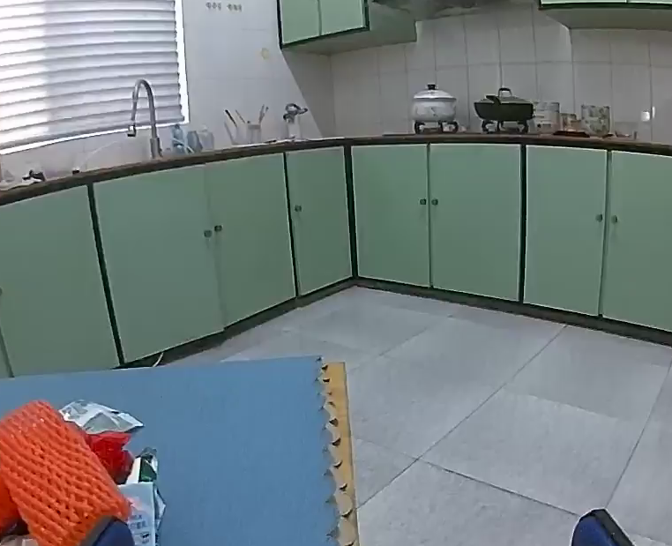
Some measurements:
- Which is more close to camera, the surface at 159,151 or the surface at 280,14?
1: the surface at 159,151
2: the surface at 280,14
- 1
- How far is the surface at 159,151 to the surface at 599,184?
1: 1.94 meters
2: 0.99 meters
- 1
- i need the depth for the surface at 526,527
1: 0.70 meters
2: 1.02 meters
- 2
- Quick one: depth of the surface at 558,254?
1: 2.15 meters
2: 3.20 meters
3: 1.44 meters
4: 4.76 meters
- 1
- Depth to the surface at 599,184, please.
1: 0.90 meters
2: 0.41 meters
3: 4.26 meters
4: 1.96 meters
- 4
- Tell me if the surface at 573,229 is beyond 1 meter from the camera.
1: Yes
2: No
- 1
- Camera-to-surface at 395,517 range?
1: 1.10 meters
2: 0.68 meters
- 1
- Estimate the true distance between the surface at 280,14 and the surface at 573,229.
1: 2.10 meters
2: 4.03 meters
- 1
